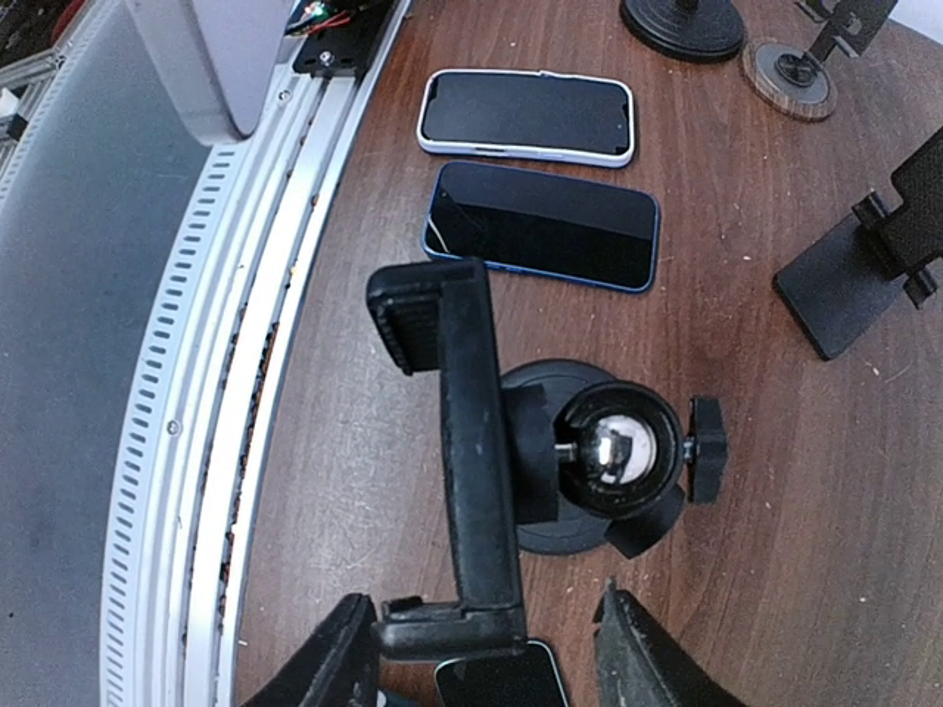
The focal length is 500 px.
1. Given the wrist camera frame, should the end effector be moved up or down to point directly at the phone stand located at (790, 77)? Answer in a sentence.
Go up to aim at the phone stand located at (790, 77).
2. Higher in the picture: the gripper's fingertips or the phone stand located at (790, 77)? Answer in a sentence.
The phone stand located at (790, 77) is higher in the picture.
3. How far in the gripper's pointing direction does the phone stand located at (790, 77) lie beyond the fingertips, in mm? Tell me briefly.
About 319 mm.
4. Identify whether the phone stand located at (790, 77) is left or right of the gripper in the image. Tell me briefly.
Right, I think.
